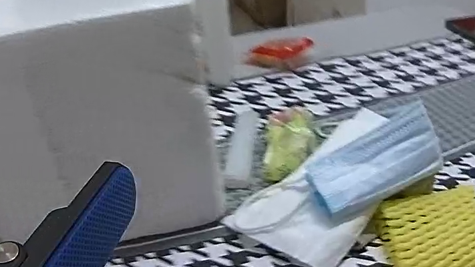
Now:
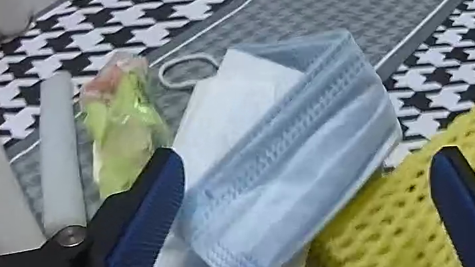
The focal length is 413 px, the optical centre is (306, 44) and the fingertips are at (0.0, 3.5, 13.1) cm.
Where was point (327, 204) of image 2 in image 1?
[390, 181]
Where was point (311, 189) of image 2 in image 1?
[382, 171]
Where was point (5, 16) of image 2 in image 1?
[217, 72]
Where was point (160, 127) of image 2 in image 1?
[313, 140]
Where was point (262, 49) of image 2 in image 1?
[379, 112]
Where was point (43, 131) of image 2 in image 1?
[232, 139]
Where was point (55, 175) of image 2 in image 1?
[237, 158]
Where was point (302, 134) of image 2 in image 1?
[386, 145]
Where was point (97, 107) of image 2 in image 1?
[277, 128]
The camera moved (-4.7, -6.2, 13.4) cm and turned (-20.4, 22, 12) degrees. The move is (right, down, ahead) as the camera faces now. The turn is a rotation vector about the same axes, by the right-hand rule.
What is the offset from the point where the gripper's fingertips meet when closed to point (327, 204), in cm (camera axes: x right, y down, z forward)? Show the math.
Match in image 1: (390, 181)
Lens distortion: small
With the camera's turn undone = (390, 181) rotated by (20.4, -22, -12) degrees = (239, 25)
Disparity in y = 25 - 204 = -179 px
Pixels from centre = 25 - 44 = -19 px
Depth = (focal length × move down - pixels from centre × move ahead) / disparity = (413 × (-6.2) - (-19) × 13.4) / (-179) = (-2560.6 - (-254.6)) / (-179) = -2306 / (-179) = 12.9 cm
Right of the camera ≈ 0.7 cm
Down from the camera ≈ 5.3 cm
From the fingertips = (right, down, depth) - fingertips = (0.7, 5.3, 12.9) - (0.0, 3.5, 13.1) = (0.7, 1.8, -0.2) cm
If I closed now, would that point be between the fingertips? maybe
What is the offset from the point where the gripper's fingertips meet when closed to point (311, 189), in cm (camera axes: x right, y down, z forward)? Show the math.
Match in image 1: (382, 171)
Lens distortion: small
With the camera's turn undone = (382, 171) rotated by (20.4, -22, -12) degrees = (230, 18)
Disparity in y = 18 - 189 = -171 px
Pixels from centre = 18 - 44 = -26 px
Depth = (focal length × move down - pixels from centre × move ahead) / disparity = (413 × (-6.2) - (-26) × 13.4) / (-171) = (-2560.6 - (-348.4)) / (-171) = -2212.2 / (-171) = 12.9 cm
Right of the camera ≈ 0.2 cm
Down from the camera ≈ 4.8 cm
From the fingertips = (right, down, depth) - fingertips = (0.2, 4.8, 12.9) - (0.0, 3.5, 13.1) = (0.2, 1.3, -0.2) cm
If I closed now, would that point be between the fingertips? maybe
